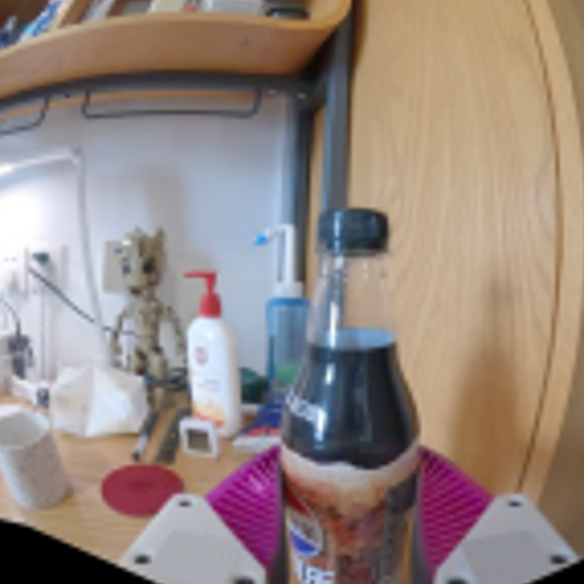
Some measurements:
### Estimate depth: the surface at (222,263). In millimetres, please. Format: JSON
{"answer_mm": 649}

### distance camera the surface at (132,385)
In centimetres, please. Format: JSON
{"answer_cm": 42.0}

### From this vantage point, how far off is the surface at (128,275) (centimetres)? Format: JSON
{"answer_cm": 45.9}

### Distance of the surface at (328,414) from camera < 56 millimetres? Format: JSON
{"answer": false}

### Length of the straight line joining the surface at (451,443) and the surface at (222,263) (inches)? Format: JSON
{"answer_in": 19.7}

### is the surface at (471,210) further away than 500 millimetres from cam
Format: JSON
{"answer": false}

